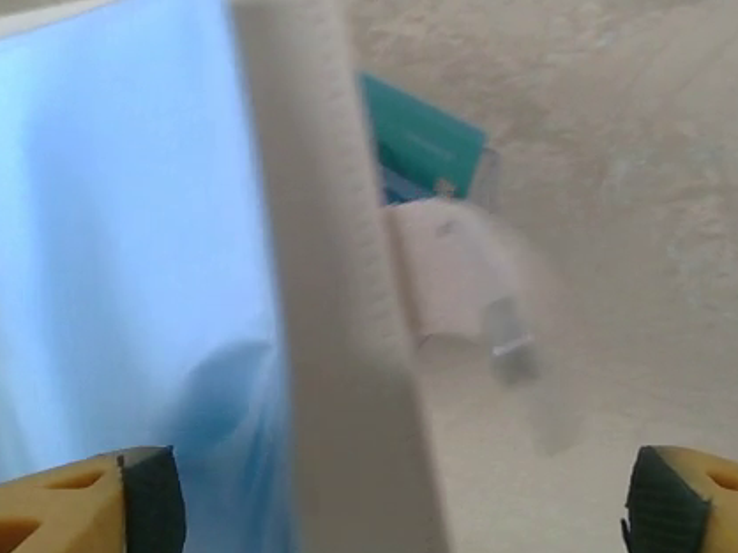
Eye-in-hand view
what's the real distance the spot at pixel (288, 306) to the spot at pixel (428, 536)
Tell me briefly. Best guess: 0.046m.
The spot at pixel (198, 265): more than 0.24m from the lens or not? No
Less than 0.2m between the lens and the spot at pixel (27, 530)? Yes
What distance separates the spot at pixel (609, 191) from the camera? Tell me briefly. Roughly 0.360m.
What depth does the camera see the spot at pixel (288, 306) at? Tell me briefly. Depth: 0.111m.
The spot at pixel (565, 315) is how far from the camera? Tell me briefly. 0.334m or so.
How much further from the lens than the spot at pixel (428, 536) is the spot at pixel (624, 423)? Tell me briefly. I'd say 0.184m.
